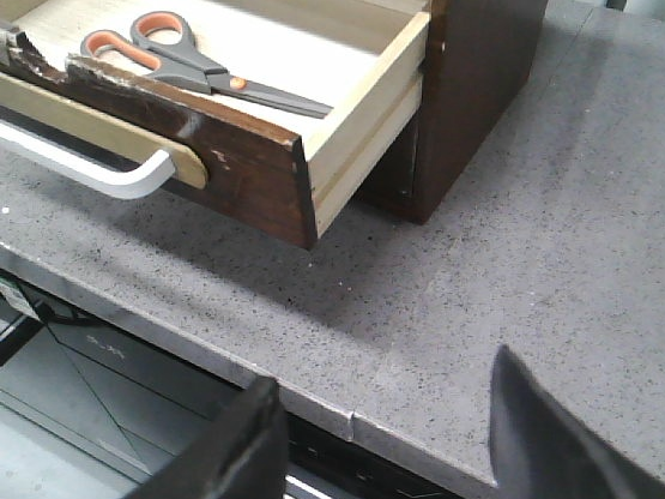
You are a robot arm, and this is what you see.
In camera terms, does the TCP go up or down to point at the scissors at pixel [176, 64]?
up
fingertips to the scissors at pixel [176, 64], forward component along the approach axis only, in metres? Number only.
0.316
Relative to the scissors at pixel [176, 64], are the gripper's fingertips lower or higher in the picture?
lower
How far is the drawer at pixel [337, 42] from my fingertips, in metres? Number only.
0.362
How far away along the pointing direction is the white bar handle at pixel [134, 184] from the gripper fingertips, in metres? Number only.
0.197
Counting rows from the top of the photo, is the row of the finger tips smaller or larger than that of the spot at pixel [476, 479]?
smaller
